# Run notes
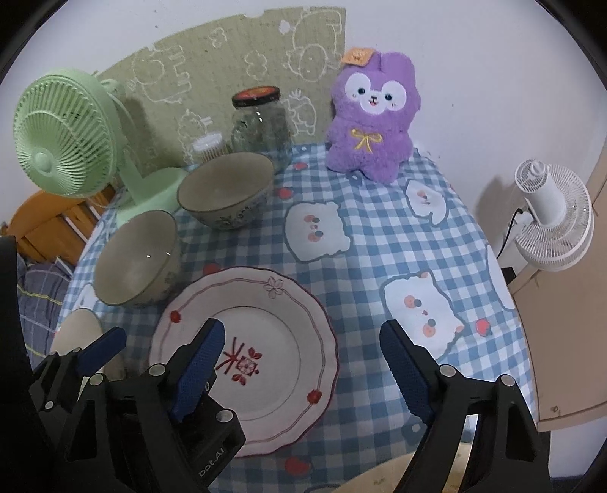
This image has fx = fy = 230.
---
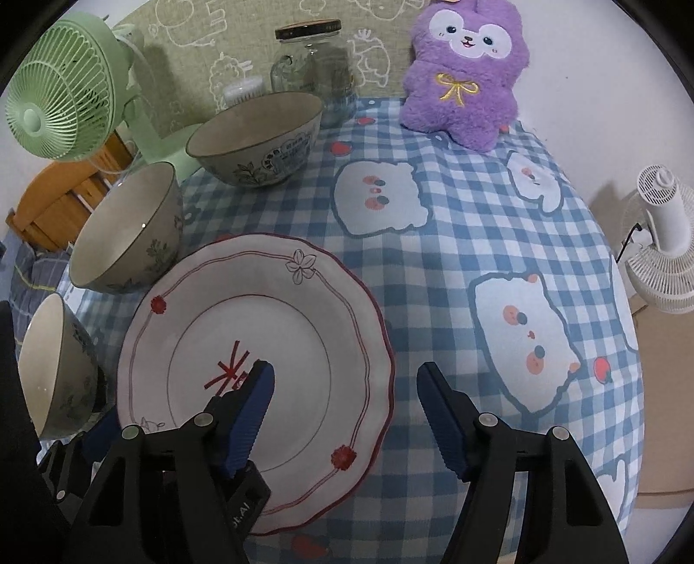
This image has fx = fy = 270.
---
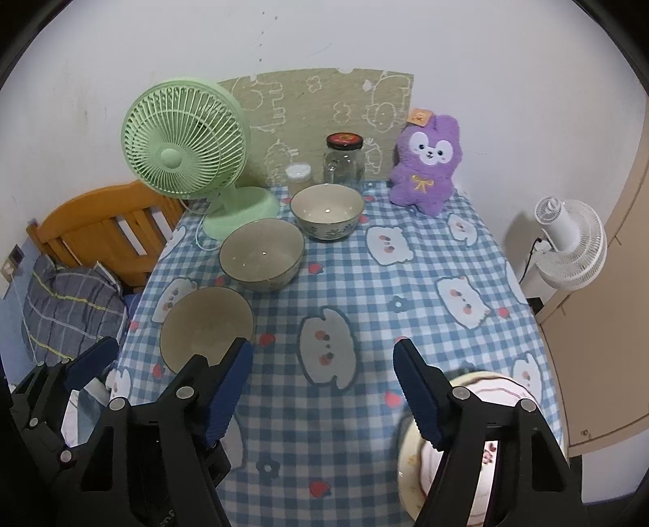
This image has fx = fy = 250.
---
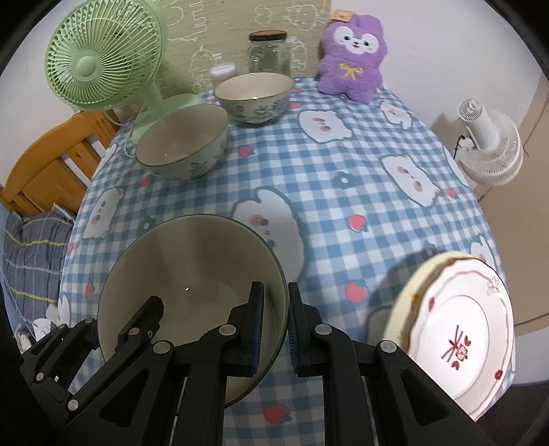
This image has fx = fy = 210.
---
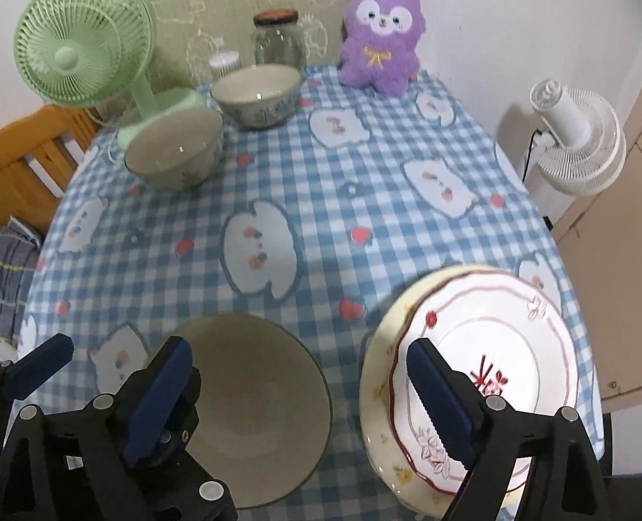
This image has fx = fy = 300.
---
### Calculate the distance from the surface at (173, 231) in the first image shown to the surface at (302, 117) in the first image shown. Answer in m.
0.305 m

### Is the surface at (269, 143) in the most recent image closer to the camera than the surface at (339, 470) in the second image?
nope

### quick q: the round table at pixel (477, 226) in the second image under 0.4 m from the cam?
yep

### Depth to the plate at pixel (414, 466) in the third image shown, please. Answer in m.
0.184 m

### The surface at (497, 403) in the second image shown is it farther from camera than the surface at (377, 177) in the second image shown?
nope

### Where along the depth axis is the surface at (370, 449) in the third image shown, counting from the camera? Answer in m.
0.236 m

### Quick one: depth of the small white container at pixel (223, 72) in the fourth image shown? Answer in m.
0.313 m

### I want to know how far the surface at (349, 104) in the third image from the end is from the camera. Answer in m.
0.422 m

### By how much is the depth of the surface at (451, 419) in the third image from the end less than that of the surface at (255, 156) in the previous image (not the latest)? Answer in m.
0.217 m

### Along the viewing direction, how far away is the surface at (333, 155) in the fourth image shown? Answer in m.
0.275 m

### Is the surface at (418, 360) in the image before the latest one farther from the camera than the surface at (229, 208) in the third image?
nope

